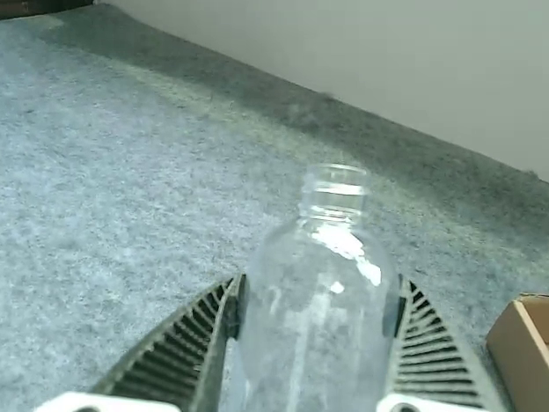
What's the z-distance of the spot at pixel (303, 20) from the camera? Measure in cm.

47.9 centimetres.

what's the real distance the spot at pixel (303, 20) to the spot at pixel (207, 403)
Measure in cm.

47.7 centimetres.

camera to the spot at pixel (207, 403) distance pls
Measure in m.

0.085 metres.

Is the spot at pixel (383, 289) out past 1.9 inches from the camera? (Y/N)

Y.

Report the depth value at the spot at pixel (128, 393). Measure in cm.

7.8 centimetres.

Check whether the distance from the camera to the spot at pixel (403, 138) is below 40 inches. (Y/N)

Y.

